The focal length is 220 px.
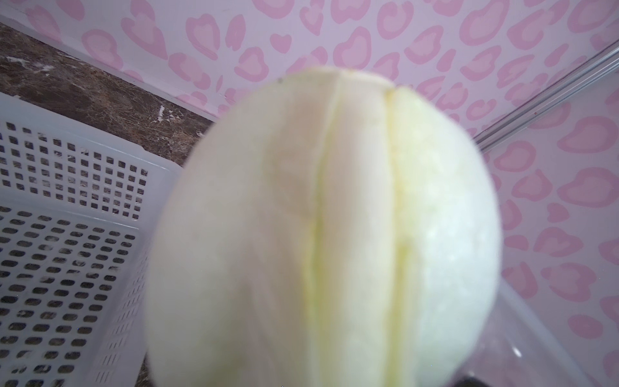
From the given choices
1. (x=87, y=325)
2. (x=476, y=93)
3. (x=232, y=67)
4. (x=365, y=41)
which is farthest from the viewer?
(x=476, y=93)

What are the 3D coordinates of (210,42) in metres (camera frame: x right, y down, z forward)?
(-0.161, -0.249, 0.382)

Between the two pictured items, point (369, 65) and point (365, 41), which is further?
point (369, 65)

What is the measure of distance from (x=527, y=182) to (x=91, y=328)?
0.77 metres

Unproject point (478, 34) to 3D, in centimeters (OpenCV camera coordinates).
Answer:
(31.9, -26.5, 38.7)

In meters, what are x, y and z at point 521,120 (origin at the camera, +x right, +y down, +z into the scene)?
(0.498, -0.154, 0.489)

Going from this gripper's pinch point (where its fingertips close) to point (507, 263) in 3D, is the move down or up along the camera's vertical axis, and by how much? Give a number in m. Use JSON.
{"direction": "down", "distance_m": 0.089}

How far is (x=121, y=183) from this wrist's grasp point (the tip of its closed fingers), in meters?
0.26

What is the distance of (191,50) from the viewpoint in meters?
0.39

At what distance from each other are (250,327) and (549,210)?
631 mm

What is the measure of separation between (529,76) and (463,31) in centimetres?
19.6

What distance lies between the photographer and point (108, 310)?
23.0cm

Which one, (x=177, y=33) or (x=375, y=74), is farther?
(x=375, y=74)

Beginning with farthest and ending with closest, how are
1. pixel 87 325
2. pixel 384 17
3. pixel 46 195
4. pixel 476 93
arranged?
pixel 476 93
pixel 384 17
pixel 46 195
pixel 87 325

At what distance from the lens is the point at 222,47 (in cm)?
39.0

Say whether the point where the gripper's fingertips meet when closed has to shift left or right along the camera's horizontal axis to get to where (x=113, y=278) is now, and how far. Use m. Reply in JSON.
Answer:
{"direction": "left", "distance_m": 0.215}

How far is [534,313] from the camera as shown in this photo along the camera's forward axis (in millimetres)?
411

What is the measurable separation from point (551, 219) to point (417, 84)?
363 mm

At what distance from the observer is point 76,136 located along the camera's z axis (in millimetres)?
208

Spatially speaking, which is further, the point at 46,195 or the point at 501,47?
the point at 501,47

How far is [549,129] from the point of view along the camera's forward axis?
461 mm

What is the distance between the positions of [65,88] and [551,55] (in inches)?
33.34

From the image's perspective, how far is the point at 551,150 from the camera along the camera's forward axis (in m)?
0.45

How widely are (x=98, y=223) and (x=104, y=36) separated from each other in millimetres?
316

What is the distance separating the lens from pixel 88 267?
0.24 metres

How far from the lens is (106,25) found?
0.36 m

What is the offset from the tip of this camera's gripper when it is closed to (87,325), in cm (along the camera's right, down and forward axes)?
(-21.4, 7.3, 12.3)
